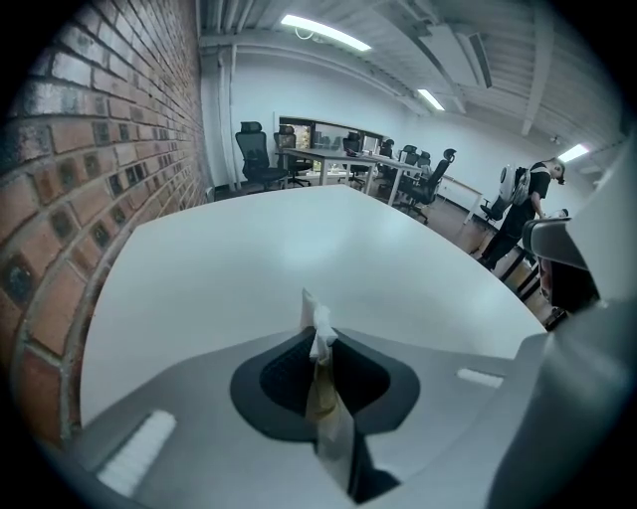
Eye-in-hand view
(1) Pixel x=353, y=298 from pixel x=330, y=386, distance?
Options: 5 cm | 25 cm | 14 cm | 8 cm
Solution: 8 cm
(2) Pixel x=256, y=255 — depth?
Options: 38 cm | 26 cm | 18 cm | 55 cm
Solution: 18 cm
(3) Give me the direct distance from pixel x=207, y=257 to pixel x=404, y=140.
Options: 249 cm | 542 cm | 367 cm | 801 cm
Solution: 542 cm
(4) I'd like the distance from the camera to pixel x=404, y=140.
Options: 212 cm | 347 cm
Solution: 347 cm
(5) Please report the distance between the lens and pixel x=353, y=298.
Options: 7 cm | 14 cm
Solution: 14 cm
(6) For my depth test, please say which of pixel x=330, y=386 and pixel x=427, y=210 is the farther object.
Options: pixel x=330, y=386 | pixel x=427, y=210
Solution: pixel x=427, y=210
